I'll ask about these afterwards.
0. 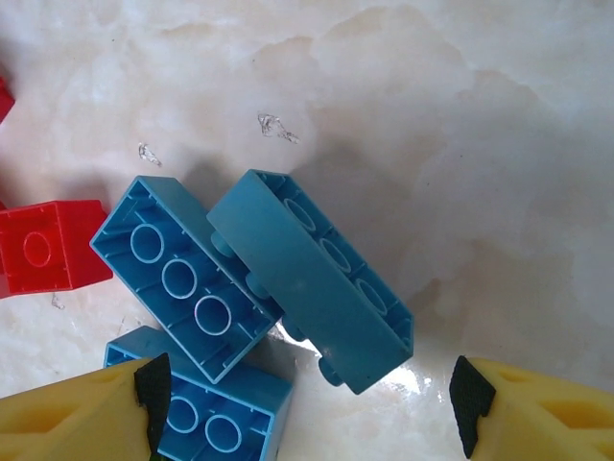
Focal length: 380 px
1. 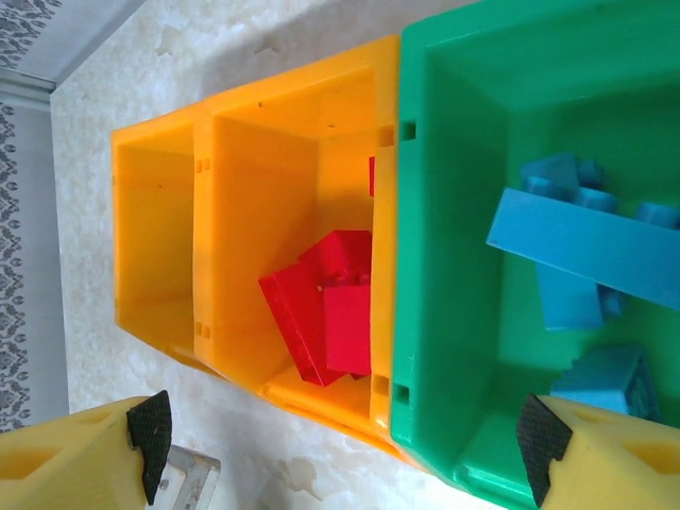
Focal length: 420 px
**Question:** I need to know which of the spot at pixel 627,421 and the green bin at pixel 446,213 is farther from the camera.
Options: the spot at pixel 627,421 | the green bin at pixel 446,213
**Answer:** the green bin at pixel 446,213

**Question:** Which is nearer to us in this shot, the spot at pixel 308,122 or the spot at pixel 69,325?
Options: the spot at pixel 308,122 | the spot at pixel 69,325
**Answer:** the spot at pixel 308,122

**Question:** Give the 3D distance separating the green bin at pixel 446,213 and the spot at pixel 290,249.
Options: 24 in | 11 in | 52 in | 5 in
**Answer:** 5 in

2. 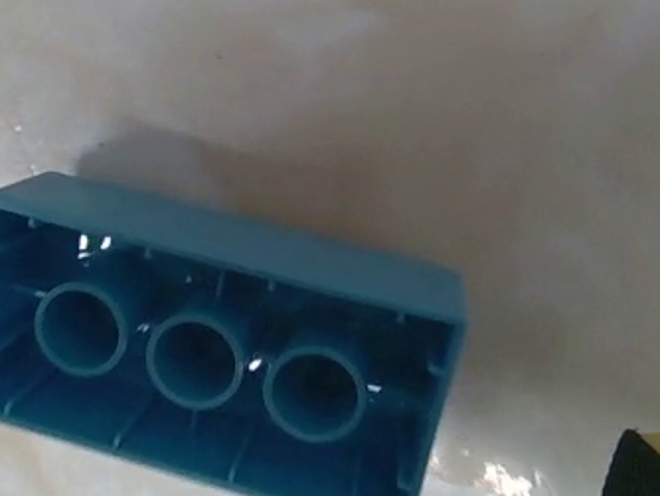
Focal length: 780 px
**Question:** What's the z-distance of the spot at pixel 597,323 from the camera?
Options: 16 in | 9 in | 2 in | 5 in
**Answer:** 5 in

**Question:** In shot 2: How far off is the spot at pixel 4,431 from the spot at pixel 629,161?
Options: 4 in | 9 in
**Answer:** 4 in

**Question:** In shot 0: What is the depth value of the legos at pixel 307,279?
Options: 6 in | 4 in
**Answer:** 4 in

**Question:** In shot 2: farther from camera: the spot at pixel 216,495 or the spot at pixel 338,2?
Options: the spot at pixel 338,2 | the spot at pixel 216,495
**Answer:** the spot at pixel 216,495

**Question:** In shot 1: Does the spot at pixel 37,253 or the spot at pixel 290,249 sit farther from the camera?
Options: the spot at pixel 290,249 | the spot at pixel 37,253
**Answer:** the spot at pixel 37,253

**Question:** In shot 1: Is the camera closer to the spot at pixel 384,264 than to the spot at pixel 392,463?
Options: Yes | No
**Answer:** Yes

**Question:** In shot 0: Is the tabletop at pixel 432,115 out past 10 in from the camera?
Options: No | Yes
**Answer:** No

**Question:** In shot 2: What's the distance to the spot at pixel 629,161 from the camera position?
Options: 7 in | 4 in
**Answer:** 4 in

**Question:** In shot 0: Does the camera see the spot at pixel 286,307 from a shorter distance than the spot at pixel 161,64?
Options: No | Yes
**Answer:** Yes

